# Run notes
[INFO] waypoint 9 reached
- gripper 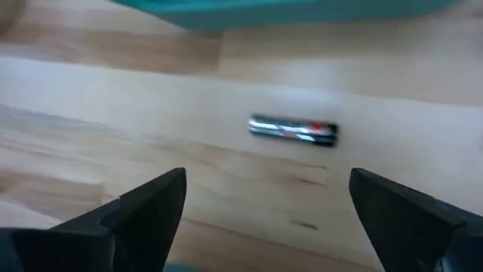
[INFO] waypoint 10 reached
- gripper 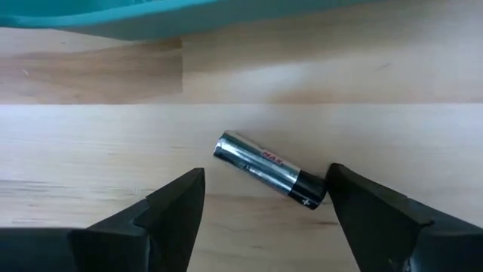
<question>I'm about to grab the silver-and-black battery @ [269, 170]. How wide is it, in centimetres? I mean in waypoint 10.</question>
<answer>~1.3 centimeters.</answer>
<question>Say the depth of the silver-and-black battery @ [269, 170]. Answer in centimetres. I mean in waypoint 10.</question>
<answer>~10.0 centimeters.</answer>
